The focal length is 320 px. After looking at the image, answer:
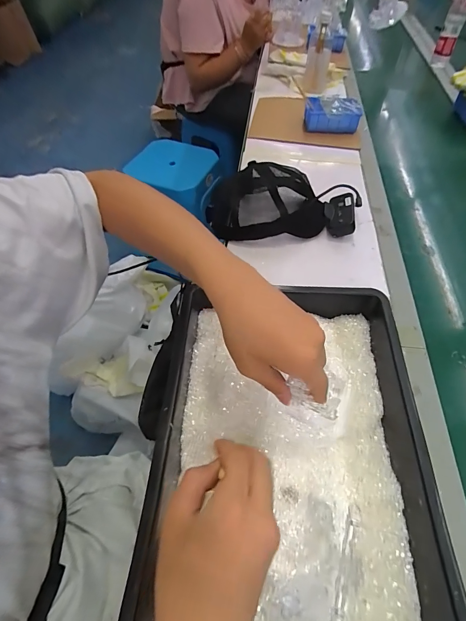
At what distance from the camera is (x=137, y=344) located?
96.3cm

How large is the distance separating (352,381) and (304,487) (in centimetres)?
14.1

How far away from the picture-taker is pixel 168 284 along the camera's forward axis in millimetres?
1449

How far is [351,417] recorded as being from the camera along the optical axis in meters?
0.374

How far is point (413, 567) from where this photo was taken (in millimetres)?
287

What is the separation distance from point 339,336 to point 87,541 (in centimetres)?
40.4

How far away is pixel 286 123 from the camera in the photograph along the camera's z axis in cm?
105.7

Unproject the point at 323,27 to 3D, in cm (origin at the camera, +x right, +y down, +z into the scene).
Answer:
(26.1, -79.1, 89.5)

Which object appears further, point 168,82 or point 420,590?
point 168,82

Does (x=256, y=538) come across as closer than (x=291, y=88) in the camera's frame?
Yes

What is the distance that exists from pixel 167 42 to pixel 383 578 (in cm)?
161.4

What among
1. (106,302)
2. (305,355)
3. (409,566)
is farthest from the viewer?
(106,302)

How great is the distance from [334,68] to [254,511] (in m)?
1.293

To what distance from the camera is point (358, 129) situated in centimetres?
84.3

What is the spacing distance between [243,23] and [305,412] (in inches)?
51.88

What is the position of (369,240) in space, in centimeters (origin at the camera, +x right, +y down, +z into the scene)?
(27.6, -13.8, 61.5)

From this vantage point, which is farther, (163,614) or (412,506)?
(412,506)

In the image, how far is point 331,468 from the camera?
0.336m

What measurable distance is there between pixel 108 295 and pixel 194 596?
806 millimetres

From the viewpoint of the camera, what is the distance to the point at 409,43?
1.382 metres

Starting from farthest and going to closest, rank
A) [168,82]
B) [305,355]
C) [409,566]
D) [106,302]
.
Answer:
[168,82] → [106,302] → [409,566] → [305,355]

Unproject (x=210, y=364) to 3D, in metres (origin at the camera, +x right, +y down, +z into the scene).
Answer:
(-0.026, 0.072, 0.413)

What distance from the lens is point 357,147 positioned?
2.680 ft
